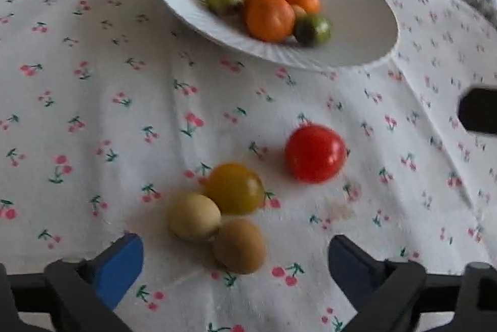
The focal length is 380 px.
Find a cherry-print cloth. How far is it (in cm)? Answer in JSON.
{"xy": [21, 116], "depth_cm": 21.6}
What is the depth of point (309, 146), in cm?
21.7
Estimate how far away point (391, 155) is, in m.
0.256
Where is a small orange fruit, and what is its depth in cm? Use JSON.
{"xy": [268, 15], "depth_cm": 26.5}
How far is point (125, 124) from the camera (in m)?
0.225
